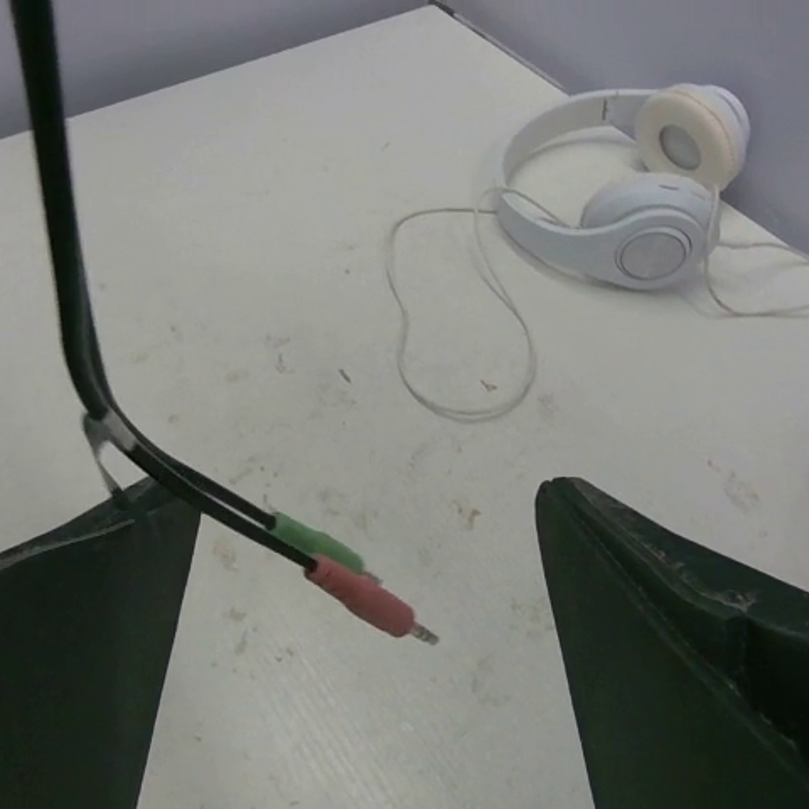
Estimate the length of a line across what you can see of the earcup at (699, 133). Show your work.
Physical size ≈ 8.5 cm
Edges: (638, 115), (745, 147)
Size in the image = √((745 − 638)² + (147 − 115)²) = 112 px
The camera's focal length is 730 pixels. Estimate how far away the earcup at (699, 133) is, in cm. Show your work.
Depth = focal length × physical size ÷ size in the image = 730 × 8.5 ÷ 112 = 55.4 cm
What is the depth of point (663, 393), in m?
0.467
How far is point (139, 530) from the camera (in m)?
0.117
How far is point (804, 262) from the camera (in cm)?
54.4
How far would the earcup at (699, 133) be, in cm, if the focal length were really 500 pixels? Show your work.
Depth = focal length × physical size ÷ size in the image = 500 × 8.5 ÷ 112 = 37.9 cm
